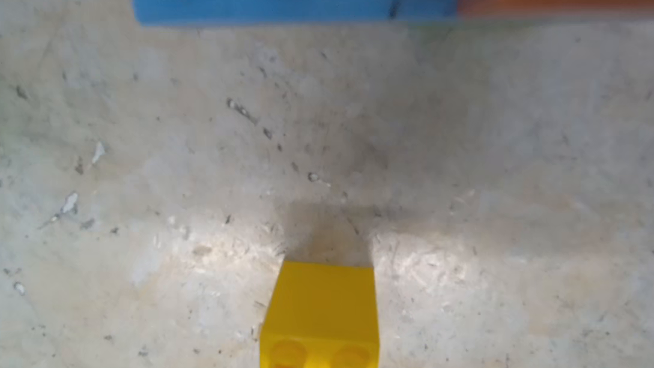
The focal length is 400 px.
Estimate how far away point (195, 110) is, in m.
0.13
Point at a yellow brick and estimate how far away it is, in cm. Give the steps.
Location: (320, 328)
Opposite edges: (260, 347), (377, 357)
Span in pixels = √((377 − 260)² + (357 − 347)²) = 117 px
Actual span ≈ 3.2 cm
Distance = focal length × actual span / span in pixels = 400 × 3.2 / 117 = 10.9 cm
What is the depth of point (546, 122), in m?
0.12
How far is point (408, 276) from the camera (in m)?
0.14
